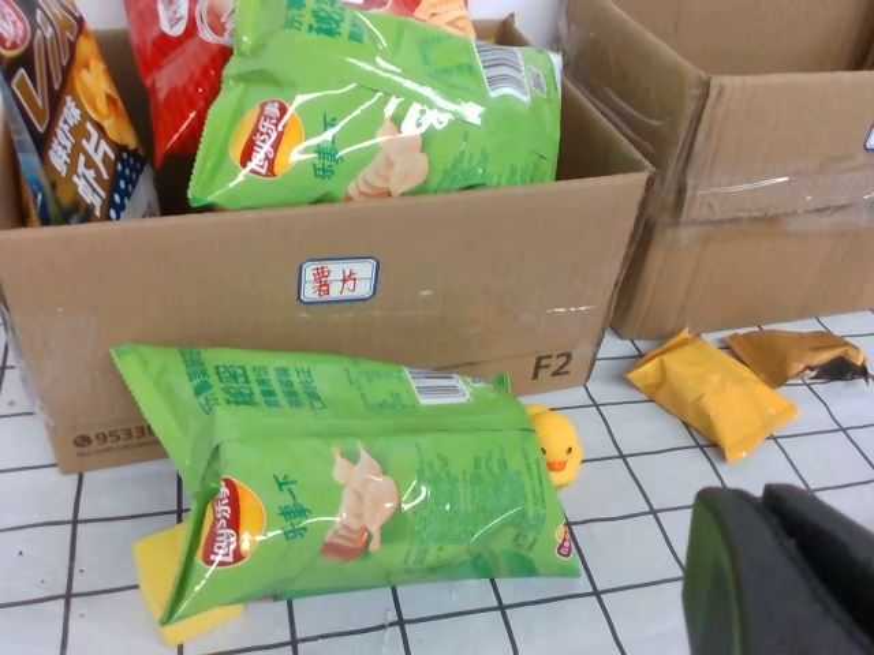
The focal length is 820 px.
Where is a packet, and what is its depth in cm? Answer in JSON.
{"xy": [342, 474], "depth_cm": 34.2}
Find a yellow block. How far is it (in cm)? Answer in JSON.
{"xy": [159, 551], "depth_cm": 36.2}
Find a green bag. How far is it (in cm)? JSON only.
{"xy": [344, 103], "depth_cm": 36.5}
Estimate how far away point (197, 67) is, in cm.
41.1
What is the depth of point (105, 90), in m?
0.42
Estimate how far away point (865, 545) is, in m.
0.09
